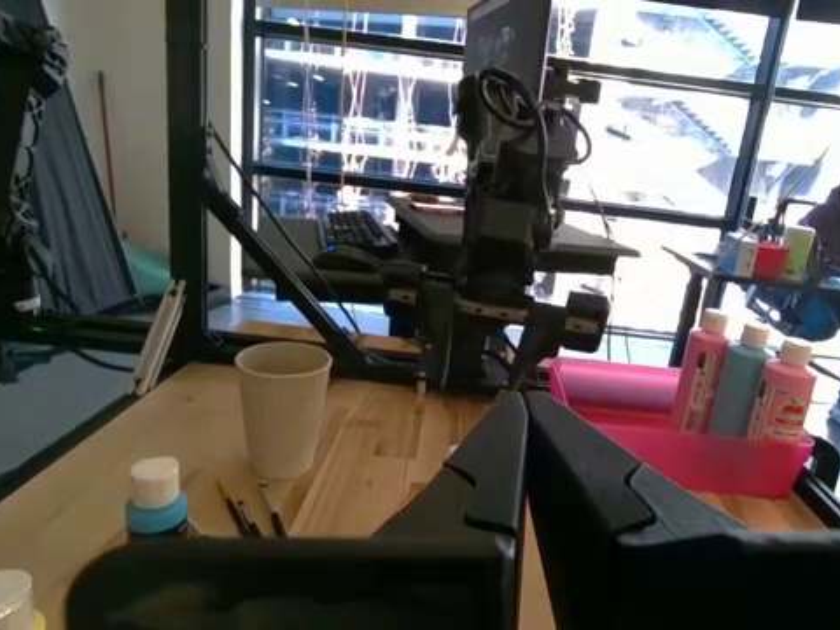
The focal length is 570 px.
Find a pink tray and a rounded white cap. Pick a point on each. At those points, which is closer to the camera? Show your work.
Pink tray: at (718, 464), depth ≈ 56.4 cm
Rounded white cap: at (154, 473), depth ≈ 33.8 cm
Depths: 33.8 < 56.4
Answer: rounded white cap
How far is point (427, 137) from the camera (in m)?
3.424
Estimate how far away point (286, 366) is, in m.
0.533
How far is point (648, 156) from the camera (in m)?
3.485
